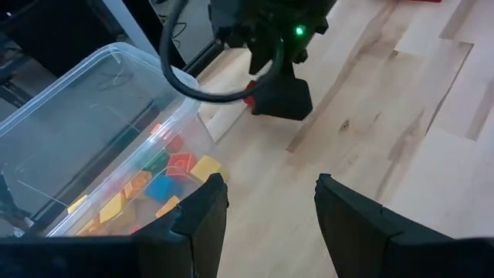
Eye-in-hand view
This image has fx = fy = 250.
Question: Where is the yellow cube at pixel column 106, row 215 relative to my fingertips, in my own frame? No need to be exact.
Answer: You'd move 0.14 m to the left, 0.08 m down and 0.09 m forward.

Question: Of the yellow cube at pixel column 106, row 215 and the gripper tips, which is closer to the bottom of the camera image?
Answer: The yellow cube at pixel column 106, row 215 is nearer the bottom of the camera image than the gripper tips.

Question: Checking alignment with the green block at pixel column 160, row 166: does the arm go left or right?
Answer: My answer: left.

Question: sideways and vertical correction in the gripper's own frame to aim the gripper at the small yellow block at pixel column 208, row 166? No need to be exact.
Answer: The alignment correction needed for the small yellow block at pixel column 208, row 166 in the gripper's own frame is 0.06 m to the left and 0.08 m down.

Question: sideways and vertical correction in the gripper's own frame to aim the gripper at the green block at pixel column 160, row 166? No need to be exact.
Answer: To line the gripper up with the green block at pixel column 160, row 166 in its own frame, it should move 0.10 m to the left and 0.05 m down.

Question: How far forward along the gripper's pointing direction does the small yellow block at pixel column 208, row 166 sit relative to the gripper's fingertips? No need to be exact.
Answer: 0.18 m forward.

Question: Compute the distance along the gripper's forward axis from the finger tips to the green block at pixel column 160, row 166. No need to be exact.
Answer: 0.12 m ahead.

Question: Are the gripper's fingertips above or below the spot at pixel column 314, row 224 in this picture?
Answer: The gripper's fingertips appear above the spot at pixel column 314, row 224 in the picture.

